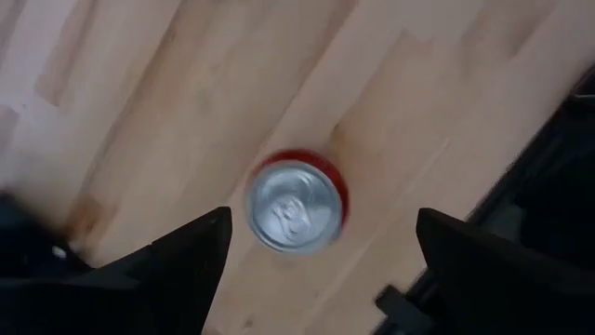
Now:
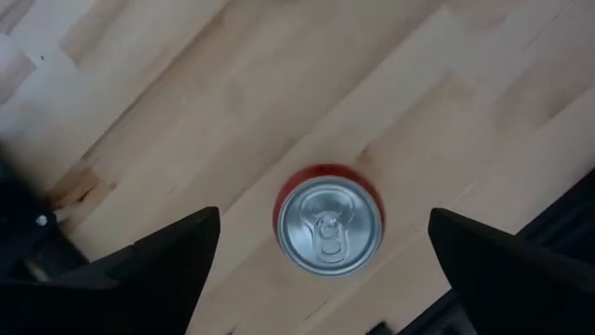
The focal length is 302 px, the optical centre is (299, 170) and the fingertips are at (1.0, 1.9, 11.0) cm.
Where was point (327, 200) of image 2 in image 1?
[285, 184]
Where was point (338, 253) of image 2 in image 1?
[306, 230]
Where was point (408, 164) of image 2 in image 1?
[380, 131]
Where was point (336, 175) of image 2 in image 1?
[290, 159]
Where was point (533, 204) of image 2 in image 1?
[510, 147]
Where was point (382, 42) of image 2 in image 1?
[330, 17]
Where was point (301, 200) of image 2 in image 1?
[265, 189]
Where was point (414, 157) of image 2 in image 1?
[384, 124]
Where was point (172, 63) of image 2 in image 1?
[140, 83]
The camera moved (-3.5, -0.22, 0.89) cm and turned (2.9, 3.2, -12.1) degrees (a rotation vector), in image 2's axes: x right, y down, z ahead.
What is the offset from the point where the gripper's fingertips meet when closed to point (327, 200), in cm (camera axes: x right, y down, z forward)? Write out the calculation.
Same point in image 1: (285, 184)
Lens distortion: small
With the camera's turn undone = (285, 184) rotated by (-2.9, -3.2, 12.1) degrees = (264, 194)
Shift in x = 264 - 327 = -63 px
Pixels from centre = 264 - 299 = -35 px
Depth = (focal length · move right - pixels from centre · move ahead) / shift = (302 · (-3.5) - (-35) · 0.89) / (-63) = (-1057 - (-31.15)) / (-63) = -1025.85 / (-63) = 16.3 cm
Right of the camera = (x - centre x) · depth / focal length = (327 - 299) · 16.3 / 302 = 1.5 cm
Down from the camera = (y - centre y) · depth / focal length = (200 - 170) · 16.3 / 302 = 1.6 cm
Offset = (right, down, depth) - fingertips = (1.5, 1.6, 16.3) - (1.0, 1.9, 11.0) = (0.5, -0.3, 5.3) cm
Between the fingers? no
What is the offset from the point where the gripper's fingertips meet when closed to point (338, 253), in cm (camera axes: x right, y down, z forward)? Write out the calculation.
Same point in image 1: (306, 230)
Lens distortion: small
With the camera's turn undone = (306, 230) rotated by (-2.9, -3.2, 12.1) degrees = (275, 244)
Shift in x = 275 - 338 = -63 px
Pixels from centre = 275 - 299 = -24 px
Depth = (focal length · move right - pixels from centre · move ahead) / shift = (302 · (-3.5) - (-24) · 0.89) / (-63) = (-1057 - (-21.36)) / (-63) = -1035.64 / (-63) = 16.4 cm
Right of the camera = (x - centre x) · depth / focal length = (338 - 299) · 16.4 / 302 = 2.1 cm
Down from the camera = (y - centre y) · depth / focal length = (253 - 170) · 16.4 / 302 = 4.5 cm
Offset = (right, down, depth) - fingertips = (2.1, 4.5, 16.4) - (1.0, 1.9, 11.0) = (1.1, 2.6, 5.4) cm
Between the fingers? no
